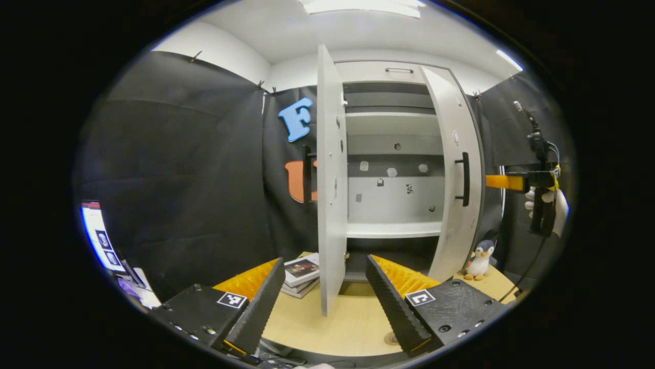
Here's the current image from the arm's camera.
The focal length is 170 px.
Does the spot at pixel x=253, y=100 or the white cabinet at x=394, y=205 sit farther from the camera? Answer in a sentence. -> The spot at pixel x=253, y=100 is more distant.
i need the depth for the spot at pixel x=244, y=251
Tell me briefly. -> Maybe 81.8 cm.
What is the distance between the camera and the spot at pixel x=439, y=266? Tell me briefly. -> Looks like 28.8 cm.
